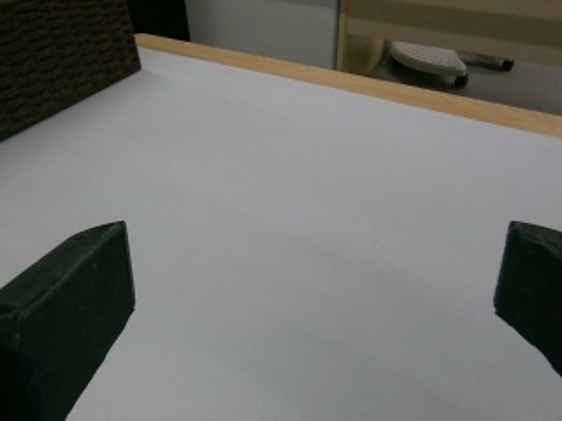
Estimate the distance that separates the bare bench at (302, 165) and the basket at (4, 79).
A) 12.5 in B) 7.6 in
A) 12.5 in
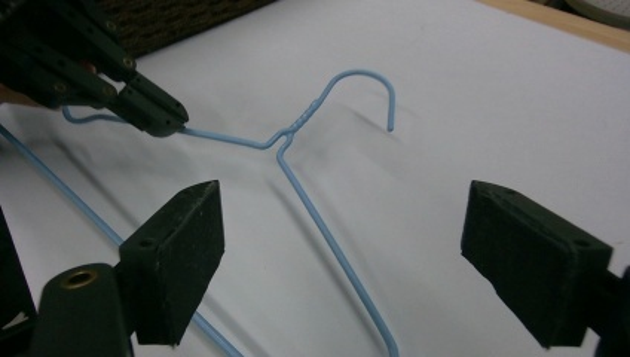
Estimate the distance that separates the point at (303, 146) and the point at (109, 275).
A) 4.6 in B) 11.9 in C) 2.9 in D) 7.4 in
D) 7.4 in
